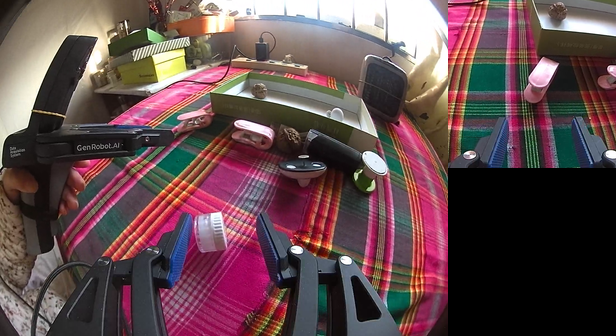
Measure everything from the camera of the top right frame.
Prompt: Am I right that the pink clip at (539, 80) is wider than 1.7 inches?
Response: Nope.

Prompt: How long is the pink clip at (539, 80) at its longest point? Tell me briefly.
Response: It's 1.8 inches long.

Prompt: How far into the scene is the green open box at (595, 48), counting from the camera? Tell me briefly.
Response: The green open box at (595, 48) sits about 7.9 inches away.

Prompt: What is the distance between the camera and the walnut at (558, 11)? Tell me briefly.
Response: It's 9.5 inches away.

